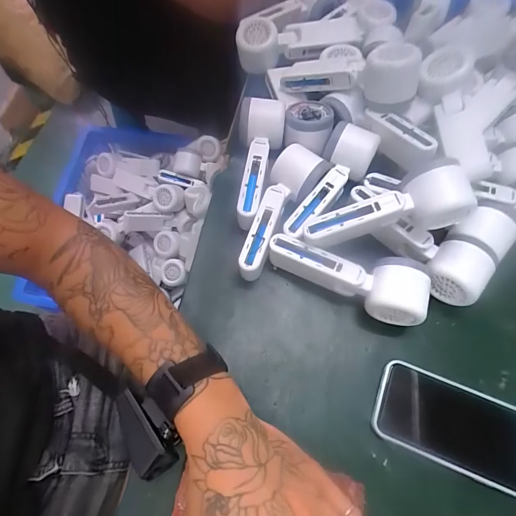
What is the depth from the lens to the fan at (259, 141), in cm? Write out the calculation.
Edges: (259, 98), (248, 229)
Real size across the view ≈ 15.6 cm
Size in the image = √((259 − 248)² + (229 − 98)²) = 131 px
Focal length ≈ 350 px
Depth = focal length × real size / size in the image = 350 × 15.6 / 131 = 41.7 cm
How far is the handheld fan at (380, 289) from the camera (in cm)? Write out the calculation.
Edges: (270, 262), (430, 293)
Real size across the view ≈ 16.8 cm
Size in the image = √((430 − 270)² + (293 − 262)²) = 163 px
Depth = focal length × real size / size in the image = 350 × 16.8 / 163 = 36.1 cm
